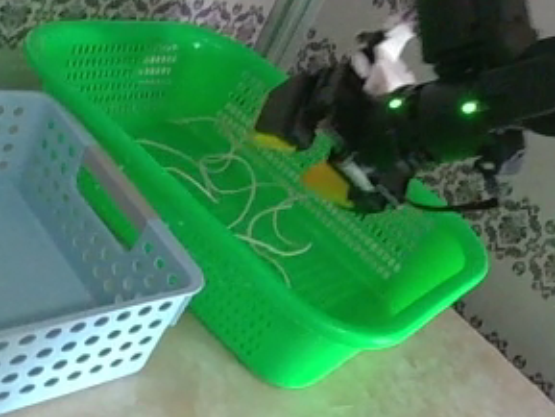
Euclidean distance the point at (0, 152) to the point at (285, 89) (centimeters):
21.4
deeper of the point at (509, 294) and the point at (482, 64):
point at (509, 294)
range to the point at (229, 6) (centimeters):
84.1
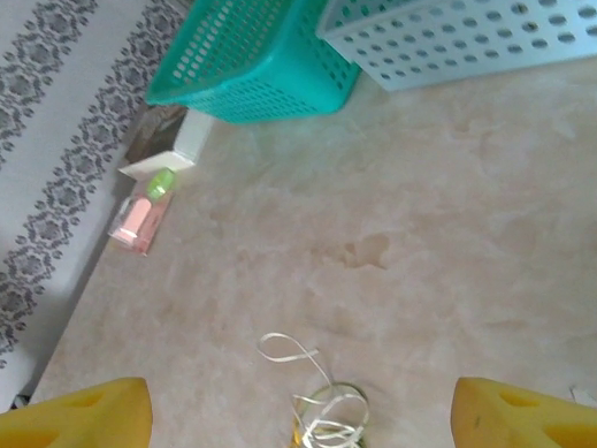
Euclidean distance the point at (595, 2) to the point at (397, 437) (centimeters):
25.2
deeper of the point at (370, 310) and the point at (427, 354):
point at (370, 310)
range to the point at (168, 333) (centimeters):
46.0
